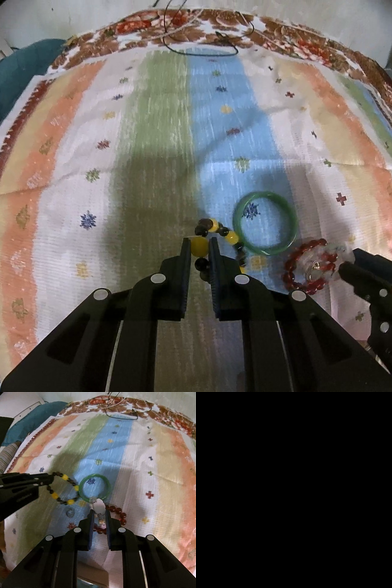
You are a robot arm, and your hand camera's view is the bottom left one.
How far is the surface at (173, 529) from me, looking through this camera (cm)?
14.4
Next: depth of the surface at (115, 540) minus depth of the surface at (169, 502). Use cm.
-10.1
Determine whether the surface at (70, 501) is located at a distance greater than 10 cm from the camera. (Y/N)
Y
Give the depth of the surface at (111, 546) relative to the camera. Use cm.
6.5
